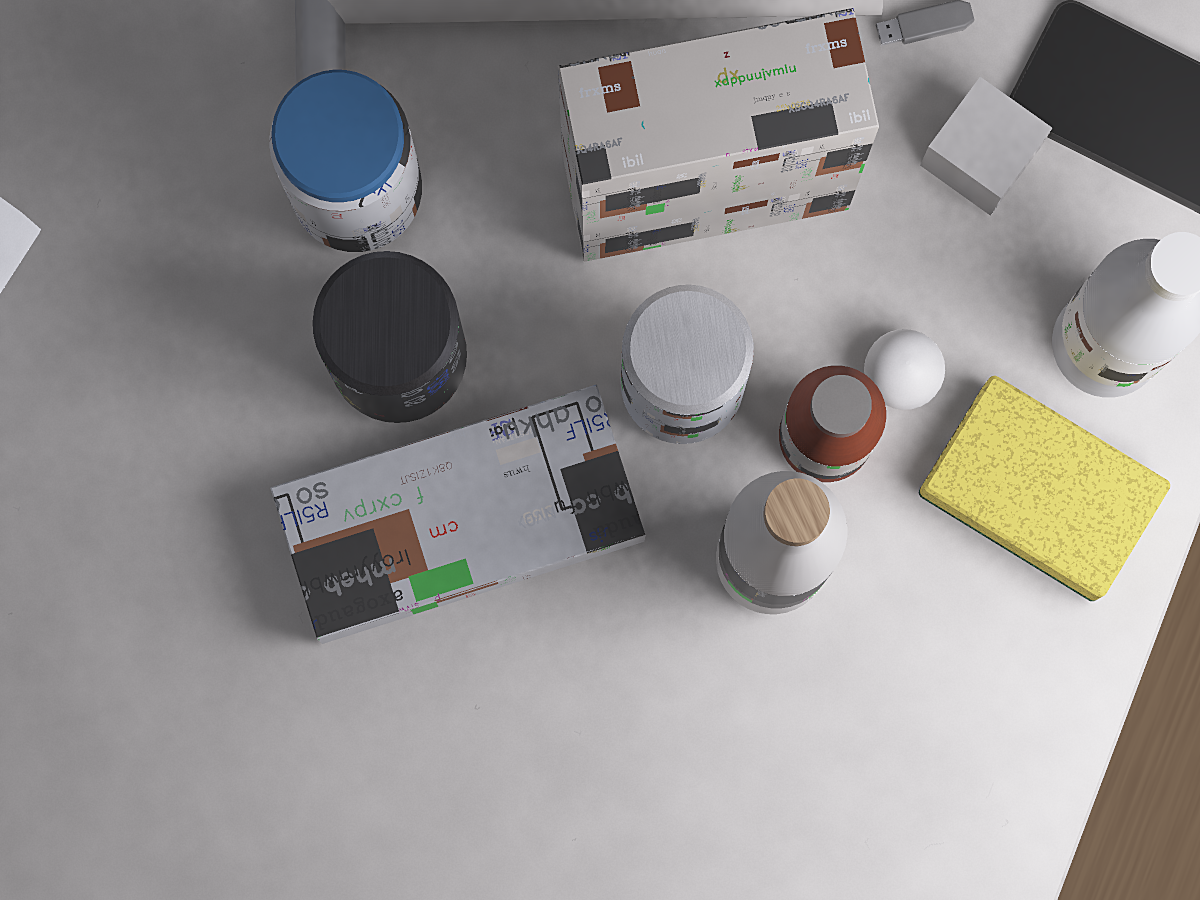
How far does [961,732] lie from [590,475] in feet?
0.787

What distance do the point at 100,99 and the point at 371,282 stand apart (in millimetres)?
226

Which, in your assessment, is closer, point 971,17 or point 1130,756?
point 971,17

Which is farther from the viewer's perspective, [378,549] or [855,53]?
[378,549]

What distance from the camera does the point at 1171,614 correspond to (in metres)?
2.652

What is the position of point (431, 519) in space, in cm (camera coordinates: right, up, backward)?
(-8.8, -3.6, -173.2)

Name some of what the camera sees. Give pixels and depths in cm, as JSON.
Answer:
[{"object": "box", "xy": [716, 133], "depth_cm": 159.0}]

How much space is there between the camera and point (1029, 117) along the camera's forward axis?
1749 mm

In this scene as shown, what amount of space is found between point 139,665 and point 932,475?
0.431 meters

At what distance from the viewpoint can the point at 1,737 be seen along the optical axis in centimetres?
175.4

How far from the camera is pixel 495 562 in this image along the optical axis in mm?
1729

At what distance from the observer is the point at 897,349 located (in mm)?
1739

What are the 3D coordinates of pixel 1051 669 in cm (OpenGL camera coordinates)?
(24.0, -11.6, -175.8)

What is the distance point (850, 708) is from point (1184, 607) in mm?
958

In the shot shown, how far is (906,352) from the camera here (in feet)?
5.700

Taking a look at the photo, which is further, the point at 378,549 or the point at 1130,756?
the point at 1130,756

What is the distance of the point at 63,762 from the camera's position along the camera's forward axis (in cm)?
175.2

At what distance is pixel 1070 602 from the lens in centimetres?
176.3
